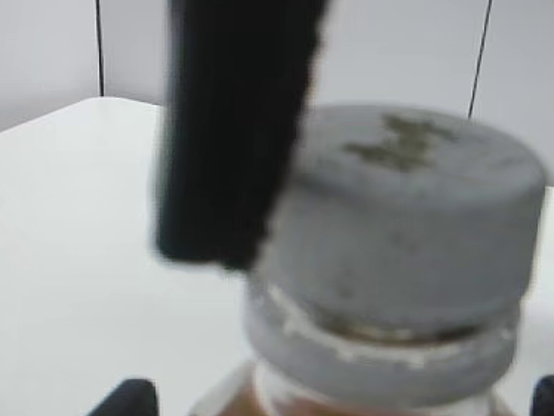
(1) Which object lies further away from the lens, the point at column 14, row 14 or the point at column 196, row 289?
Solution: I'd go with the point at column 14, row 14.
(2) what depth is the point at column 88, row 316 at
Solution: Looks like 40.8 cm.
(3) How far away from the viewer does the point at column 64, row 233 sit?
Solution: Close to 49.1 cm.
